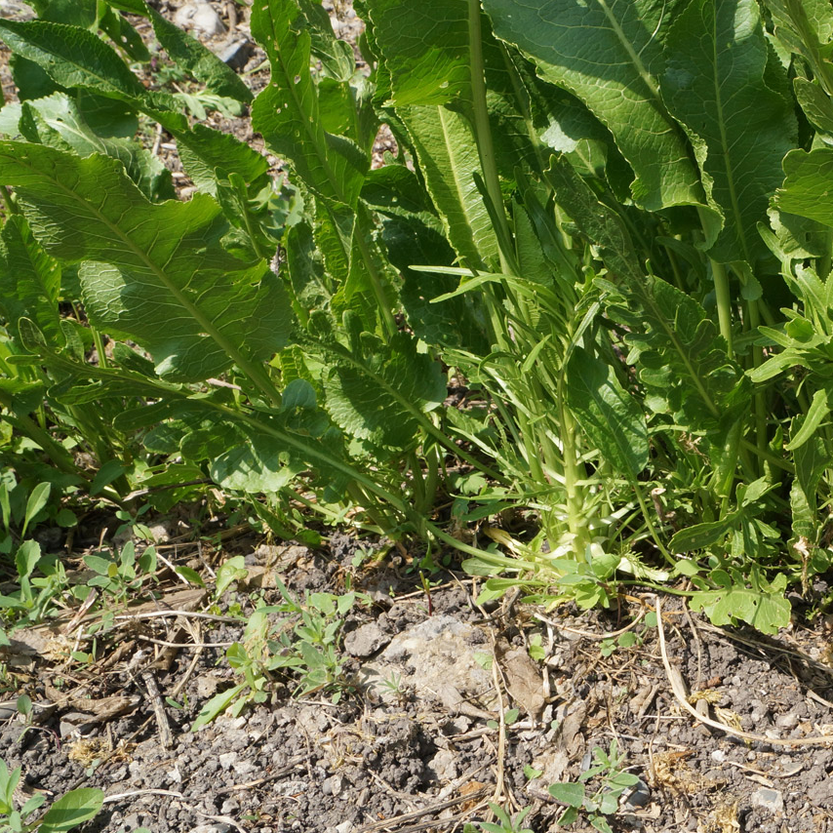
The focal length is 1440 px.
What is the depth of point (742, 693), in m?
0.99
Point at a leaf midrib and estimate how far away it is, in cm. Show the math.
Pixel: (155, 272)
Opposite edges: (10, 158), (254, 371)
Size in the image = √((254 − 10)² + (371 − 158)²) = 324 px
Real size ≈ 21.8 cm
Distance from the camera = focal length × real size / size in the image = 1440 × 21.8 / 324 = 96.9 cm
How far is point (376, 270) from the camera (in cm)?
105.2
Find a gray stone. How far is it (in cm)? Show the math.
Pixel: (436, 664)
Opposite edges: (362, 667), (490, 671)
Size in the image = √((490 − 362)² + (671 − 667)²) = 128 px
Real size ≈ 9.0 cm
Distance from the camera = focal length × real size / size in the image = 1440 × 9.0 / 128 = 101.2 cm
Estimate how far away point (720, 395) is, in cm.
93.4
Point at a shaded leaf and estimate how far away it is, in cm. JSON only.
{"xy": [729, 89], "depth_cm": 90.2}
